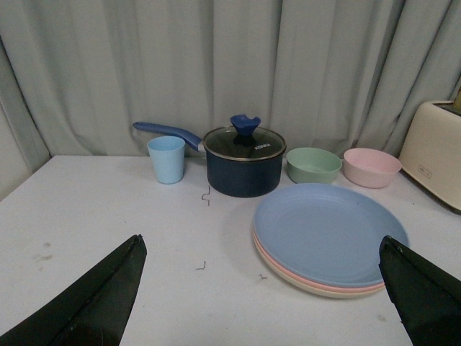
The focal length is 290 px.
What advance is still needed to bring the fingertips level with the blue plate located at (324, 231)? Approx. 28.9cm.
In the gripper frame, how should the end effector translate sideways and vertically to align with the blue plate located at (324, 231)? 14.7cm right; 24.5cm down.
